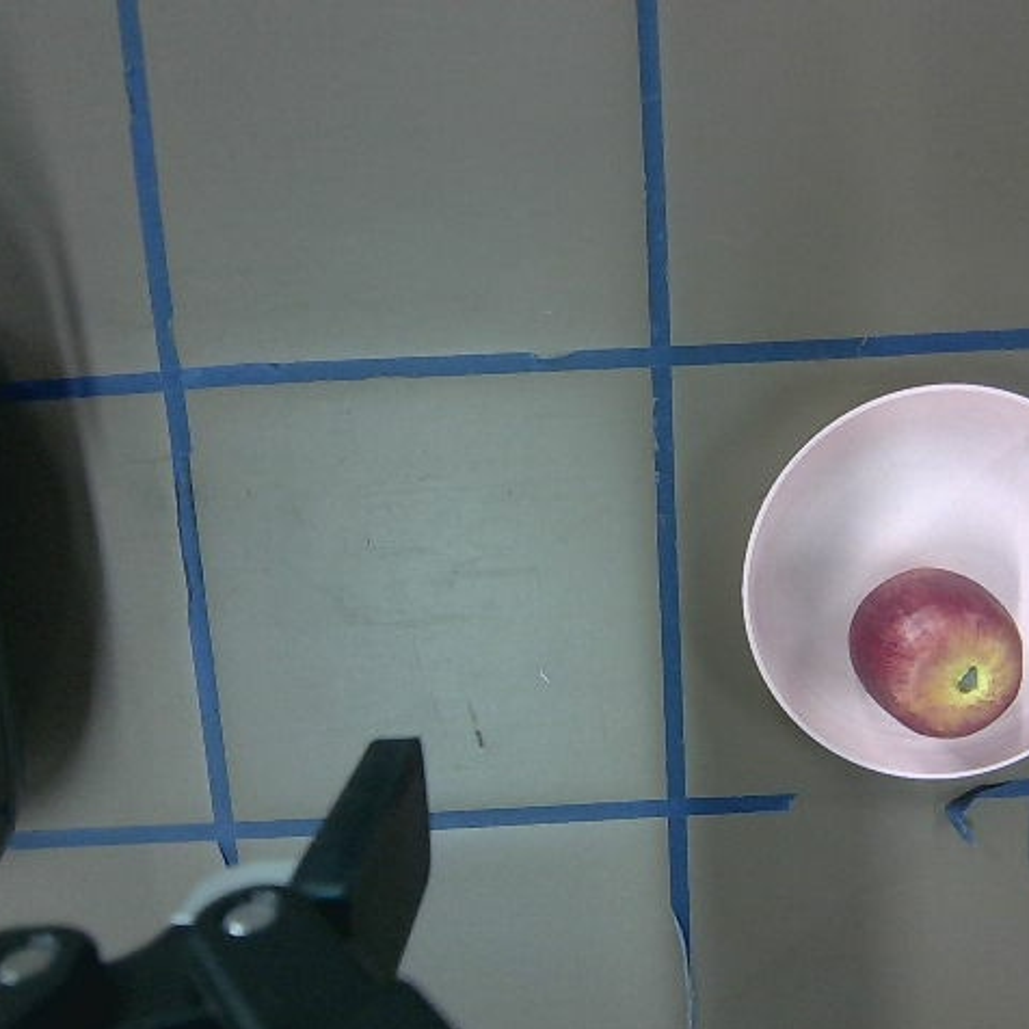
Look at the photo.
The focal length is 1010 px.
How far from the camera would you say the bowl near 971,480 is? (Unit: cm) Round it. About 51 centimetres from the camera.
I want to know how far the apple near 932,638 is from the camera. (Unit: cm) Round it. The depth is 45 centimetres.
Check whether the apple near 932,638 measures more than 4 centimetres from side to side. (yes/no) Yes
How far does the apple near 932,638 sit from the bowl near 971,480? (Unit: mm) Somewhere around 99 millimetres.
